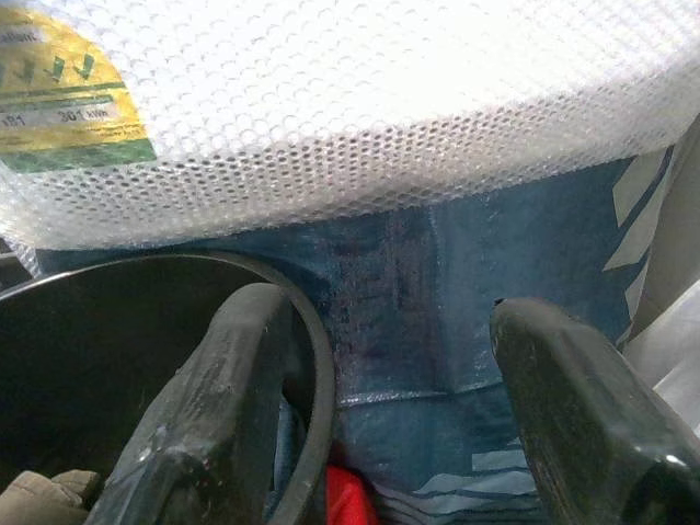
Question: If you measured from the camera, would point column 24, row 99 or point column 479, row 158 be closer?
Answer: Point column 24, row 99.

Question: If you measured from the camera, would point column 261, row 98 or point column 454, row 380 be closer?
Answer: Point column 261, row 98.

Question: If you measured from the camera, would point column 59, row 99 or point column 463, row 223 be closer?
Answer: Point column 59, row 99.

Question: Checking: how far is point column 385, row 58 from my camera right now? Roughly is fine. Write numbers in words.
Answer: Ten inches.

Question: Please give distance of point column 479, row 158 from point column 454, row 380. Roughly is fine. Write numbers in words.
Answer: Nine inches.

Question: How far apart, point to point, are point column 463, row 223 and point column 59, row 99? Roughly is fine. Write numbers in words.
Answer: Eleven inches.

